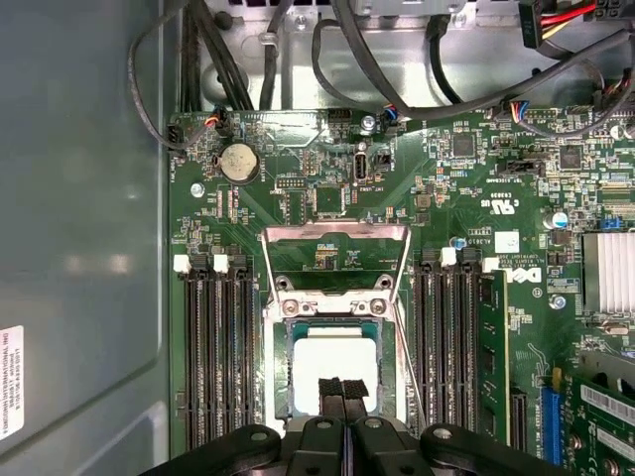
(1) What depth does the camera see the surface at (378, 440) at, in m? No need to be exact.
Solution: 0.10m.
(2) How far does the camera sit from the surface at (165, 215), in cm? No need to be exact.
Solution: 21cm.
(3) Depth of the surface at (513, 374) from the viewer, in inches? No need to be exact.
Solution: 8in.
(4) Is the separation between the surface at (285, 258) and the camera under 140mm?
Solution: No.
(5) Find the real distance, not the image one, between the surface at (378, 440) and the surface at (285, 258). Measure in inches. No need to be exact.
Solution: 5in.
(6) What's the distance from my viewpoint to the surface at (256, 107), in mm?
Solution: 233mm.
